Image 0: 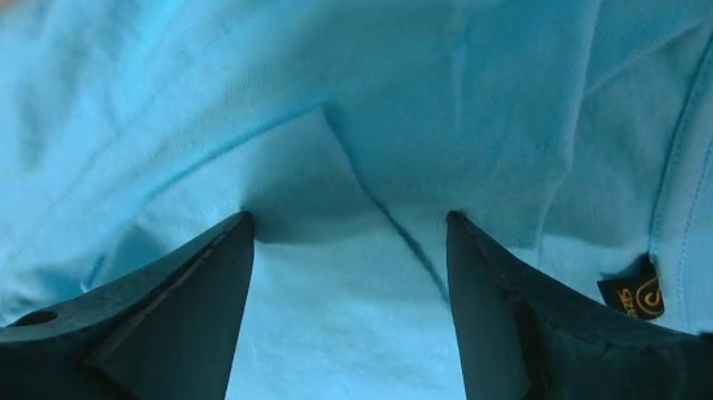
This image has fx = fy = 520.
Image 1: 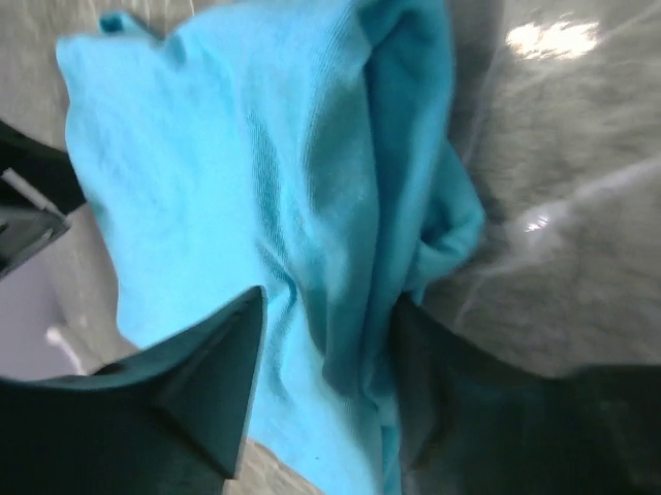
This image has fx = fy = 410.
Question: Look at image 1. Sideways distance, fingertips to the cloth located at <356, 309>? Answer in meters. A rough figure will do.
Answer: right by 0.01 m

